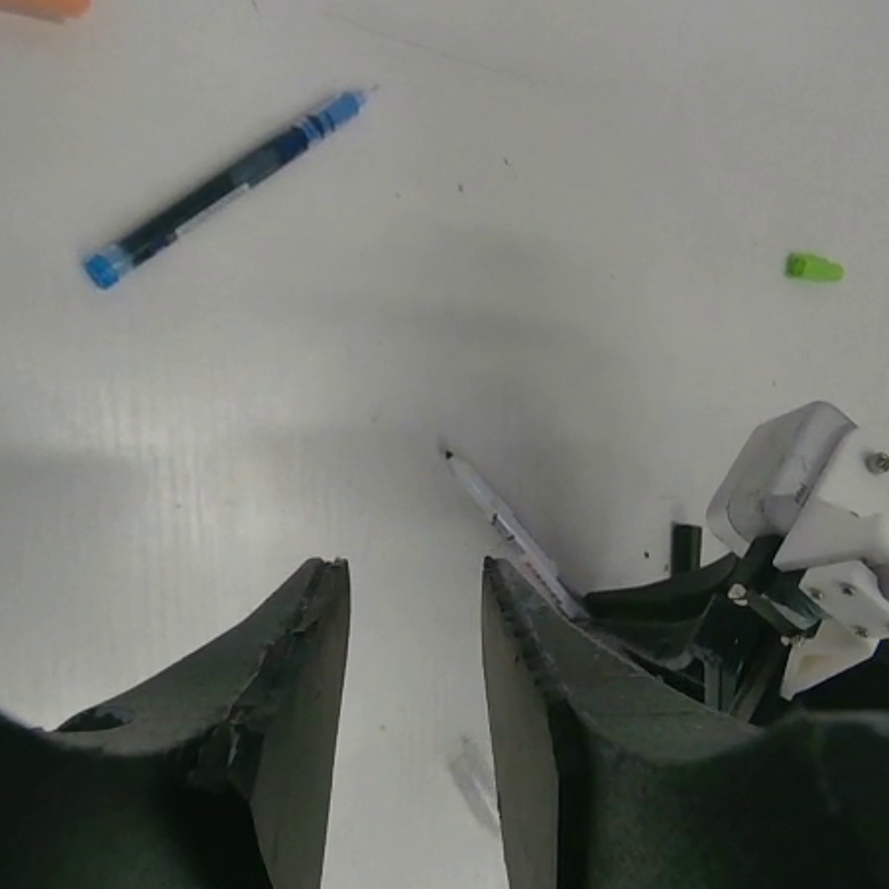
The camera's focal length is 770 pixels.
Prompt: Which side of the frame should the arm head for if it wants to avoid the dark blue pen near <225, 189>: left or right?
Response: right

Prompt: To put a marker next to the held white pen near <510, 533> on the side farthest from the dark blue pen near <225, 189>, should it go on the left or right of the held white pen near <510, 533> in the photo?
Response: right

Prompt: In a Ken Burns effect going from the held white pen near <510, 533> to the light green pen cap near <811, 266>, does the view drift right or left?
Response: right

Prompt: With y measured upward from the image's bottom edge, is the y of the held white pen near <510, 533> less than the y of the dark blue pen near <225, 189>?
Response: yes

